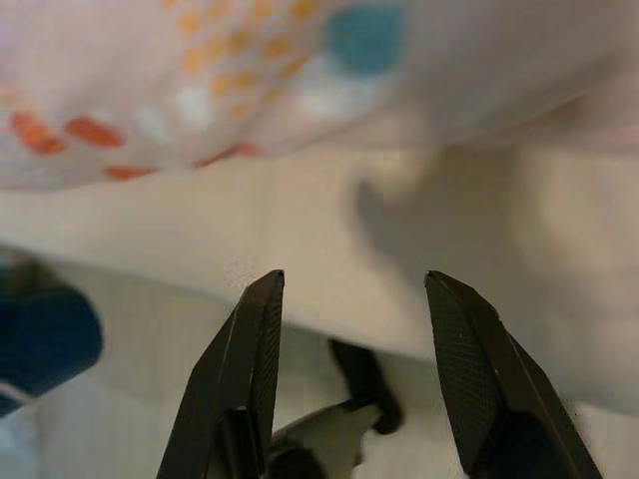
In this photo, does point (33, 341) lie less than 0.4 m from the point the shot was taken from?
A) No
B) Yes

A) No

So how far away from us is point (264, 435) in this picture?
A) 0.078 m
B) 0.148 m

A) 0.078 m

How far from the camera would you say point (92, 437) is?
A) 1.681 m
B) 0.938 m

B) 0.938 m

does the camera sit more than 0.063 m from point (266, 335)
A) No
B) Yes

B) Yes

